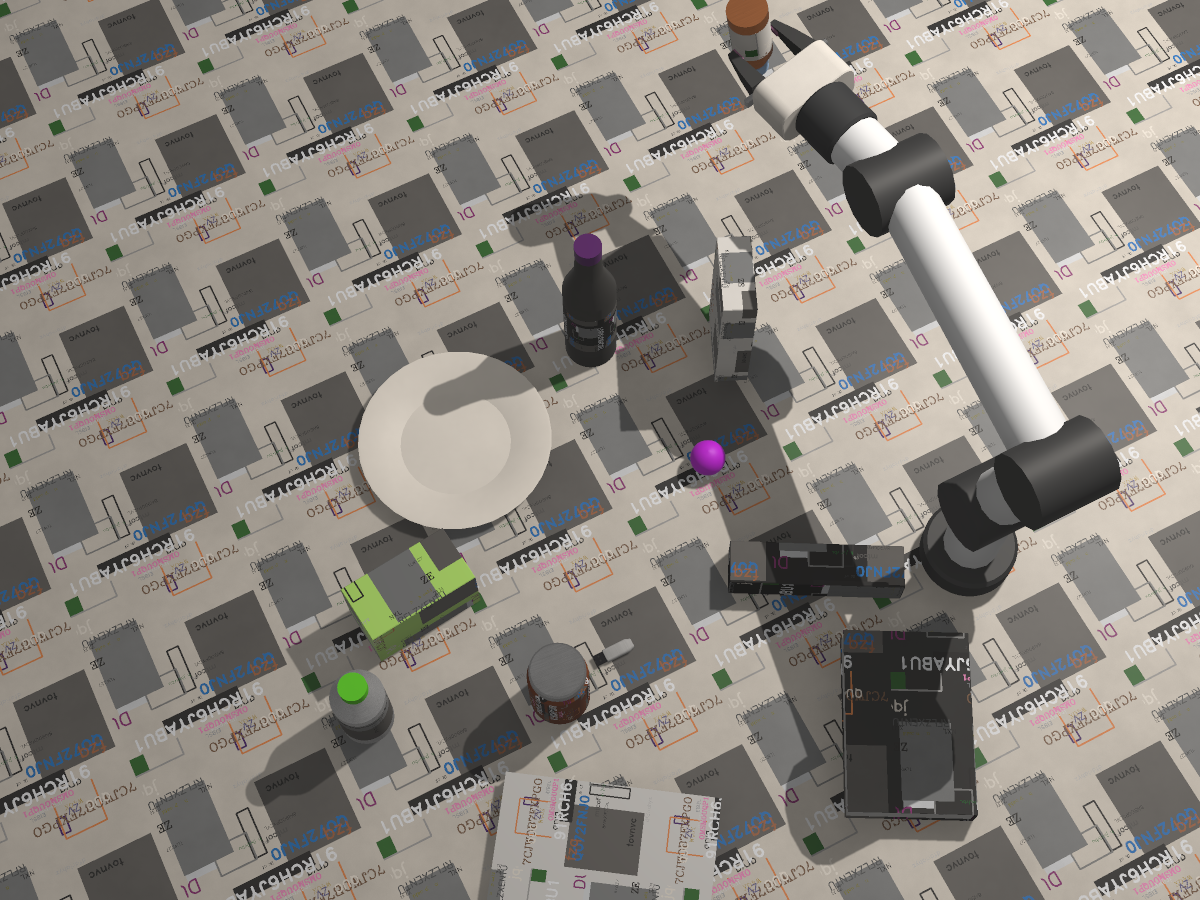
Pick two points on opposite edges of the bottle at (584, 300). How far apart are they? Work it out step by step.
Physical size ≈ 5.9 cm
Edges: (562, 300), (616, 300)
Size in the image = 616 − 562 = 54 px
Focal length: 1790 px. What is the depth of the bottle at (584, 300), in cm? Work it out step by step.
Distance = focal length × physical size ÷ size in the image = 1790 × 5.9 ÷ 54 = 195.6 cm
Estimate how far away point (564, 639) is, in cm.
195.1
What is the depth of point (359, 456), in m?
2.020
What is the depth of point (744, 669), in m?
1.936
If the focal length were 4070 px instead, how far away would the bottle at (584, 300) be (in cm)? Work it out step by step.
Distance = focal length × physical size ÷ size in the image = 4070 × 5.9 ÷ 54 = 444.7 cm
